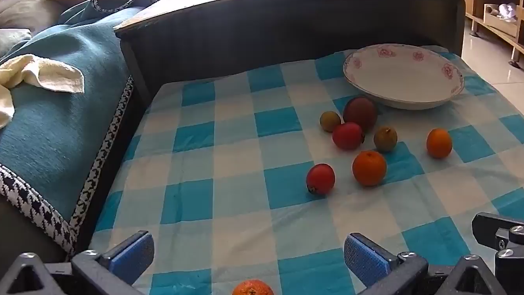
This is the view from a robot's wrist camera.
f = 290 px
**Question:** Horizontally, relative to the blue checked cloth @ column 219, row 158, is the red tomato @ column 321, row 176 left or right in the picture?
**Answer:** right

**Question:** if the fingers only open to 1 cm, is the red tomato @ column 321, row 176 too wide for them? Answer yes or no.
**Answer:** yes

